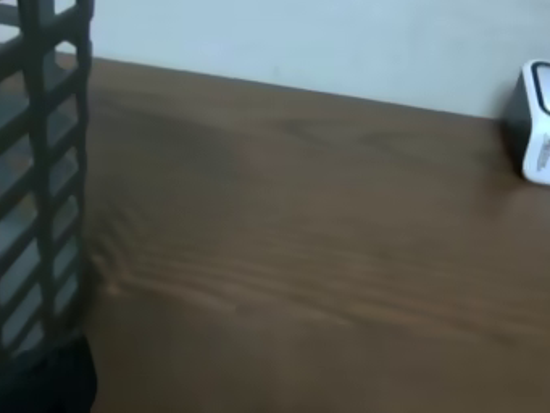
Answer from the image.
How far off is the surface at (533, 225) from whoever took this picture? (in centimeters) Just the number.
42.9
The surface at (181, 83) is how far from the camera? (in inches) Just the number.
22.6
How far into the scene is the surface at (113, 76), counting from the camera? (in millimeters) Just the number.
568
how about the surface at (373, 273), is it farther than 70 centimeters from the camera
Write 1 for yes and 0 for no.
0
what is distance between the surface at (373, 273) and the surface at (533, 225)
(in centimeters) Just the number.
17.1
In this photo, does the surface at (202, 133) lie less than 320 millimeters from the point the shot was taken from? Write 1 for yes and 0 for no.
0
